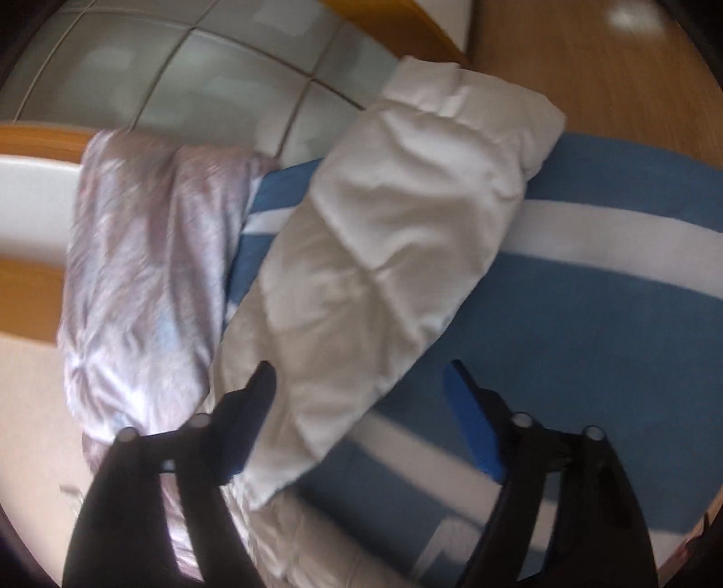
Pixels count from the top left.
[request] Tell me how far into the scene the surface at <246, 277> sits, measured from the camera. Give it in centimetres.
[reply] 34.6
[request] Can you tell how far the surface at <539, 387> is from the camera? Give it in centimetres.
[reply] 9.7
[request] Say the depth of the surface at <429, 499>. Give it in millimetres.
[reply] 119
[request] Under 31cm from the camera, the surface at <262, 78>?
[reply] No
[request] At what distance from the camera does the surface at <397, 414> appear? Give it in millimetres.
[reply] 146
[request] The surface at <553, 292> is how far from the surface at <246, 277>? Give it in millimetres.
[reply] 342
